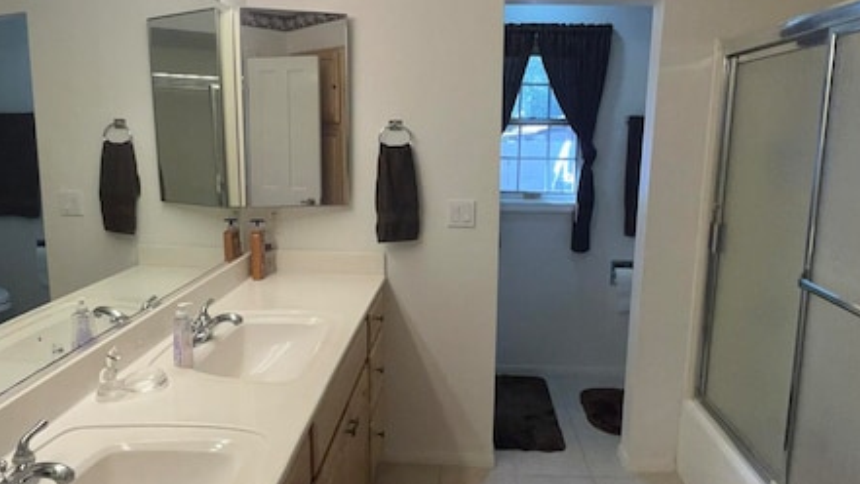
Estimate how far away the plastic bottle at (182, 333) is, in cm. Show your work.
Edge pixels: (183, 306), (183, 368)
Real size: about 17.0 cm
Apparent size = 368 - 306 = 62 px
Focal length: about 580 px
Depth = focal length * real size / apparent size = 580 * 17.0 / 62 = 159.0 cm
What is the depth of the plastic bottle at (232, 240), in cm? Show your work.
Edge pixels: (231, 216), (233, 261)
Real size: about 17.9 cm
Apparent size = sqrt((233 - 231)^2 + (261 - 216)^2) = 45 px
Depth = focal length * real size / apparent size = 580 * 17.9 / 45 = 230.7 cm
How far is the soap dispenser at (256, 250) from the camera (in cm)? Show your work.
Edge pixels: (257, 219), (257, 281)
Real size: about 25.2 cm
Apparent size = 281 - 219 = 62 px
Depth = focal length * real size / apparent size = 580 * 25.2 / 62 = 235.7 cm
